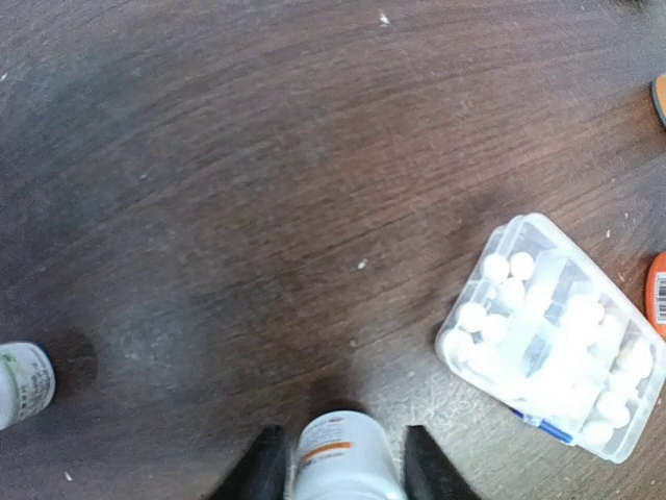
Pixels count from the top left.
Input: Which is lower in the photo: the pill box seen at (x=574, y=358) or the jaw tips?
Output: the jaw tips
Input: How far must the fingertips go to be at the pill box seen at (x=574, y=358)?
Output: 0.110 m
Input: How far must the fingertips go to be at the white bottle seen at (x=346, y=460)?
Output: 0.009 m
